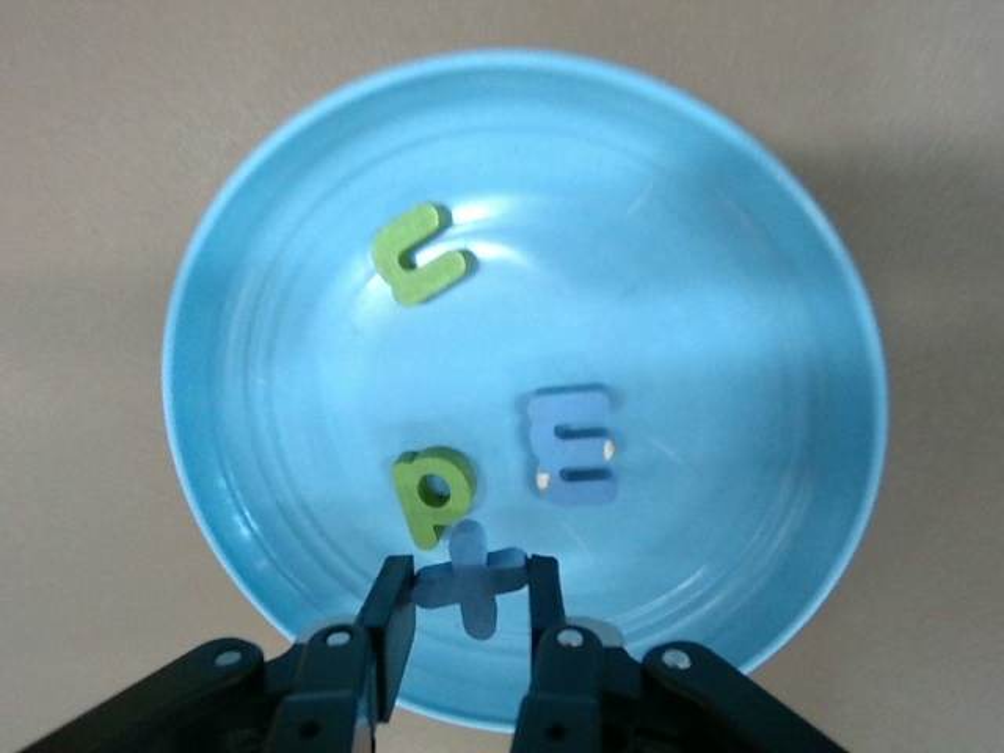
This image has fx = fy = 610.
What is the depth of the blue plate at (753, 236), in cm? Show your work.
Physical span ≈ 18.9 cm
Opposite edges: (166, 329), (884, 378)
Apparent span = √((884 - 166)² + (378 - 329)²) = 720 px
Distance from the camera = focal length × physical span / apparent span = 610 × 18.9 / 720 = 16.0 cm
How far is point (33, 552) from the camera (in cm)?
24.0
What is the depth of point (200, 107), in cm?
17.8
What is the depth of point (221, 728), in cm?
10.4
